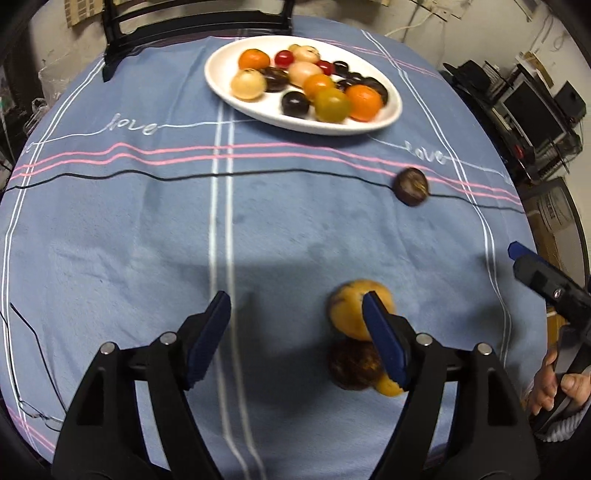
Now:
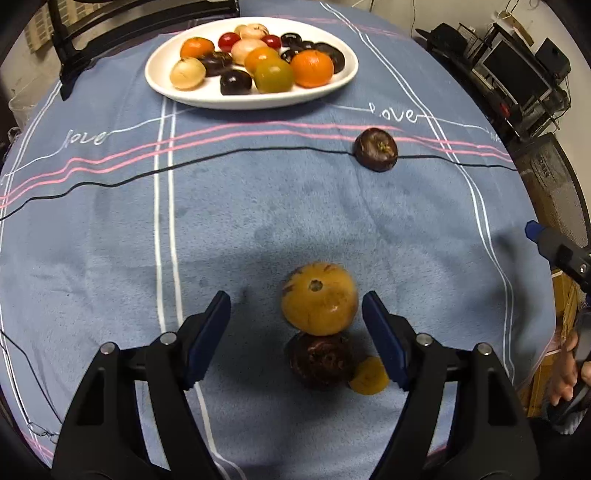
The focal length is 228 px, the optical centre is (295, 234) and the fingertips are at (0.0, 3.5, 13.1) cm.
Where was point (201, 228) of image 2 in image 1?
[258, 237]
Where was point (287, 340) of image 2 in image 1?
[330, 345]
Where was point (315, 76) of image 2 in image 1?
[366, 111]
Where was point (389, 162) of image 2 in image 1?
[421, 199]
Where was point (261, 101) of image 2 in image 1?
[322, 128]
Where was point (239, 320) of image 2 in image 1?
[287, 324]
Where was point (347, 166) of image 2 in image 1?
[387, 198]
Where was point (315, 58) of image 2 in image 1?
[367, 94]
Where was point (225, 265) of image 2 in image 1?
[280, 274]
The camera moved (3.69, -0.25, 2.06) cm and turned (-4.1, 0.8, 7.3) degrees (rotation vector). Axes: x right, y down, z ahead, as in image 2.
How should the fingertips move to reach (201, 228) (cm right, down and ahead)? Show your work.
Match in image 1: (258, 237)
Lens distortion: too large to triangulate
Depth ≈ 15.4 cm
Right of the camera ≈ -6.8 cm
Down from the camera ≈ -0.4 cm
Offset = (right, down, depth) - fingertips = (-6.8, -0.4, 15.4) - (0.0, 3.5, 13.1) = (-6.8, -3.9, 2.3) cm
Would closing now pinch that exact spot? no
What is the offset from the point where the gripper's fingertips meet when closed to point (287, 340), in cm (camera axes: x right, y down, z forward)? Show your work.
Match in image 1: (330, 345)
Lens distortion: too large to triangulate
Depth ≈ 13.6 cm
Right of the camera ≈ -0.5 cm
Down from the camera ≈ 6.9 cm
Offset = (right, down, depth) - fingertips = (-0.5, 6.9, 13.6) - (0.0, 3.5, 13.1) = (-0.5, 3.4, 0.5) cm
Would closing now pinch that exact spot? no
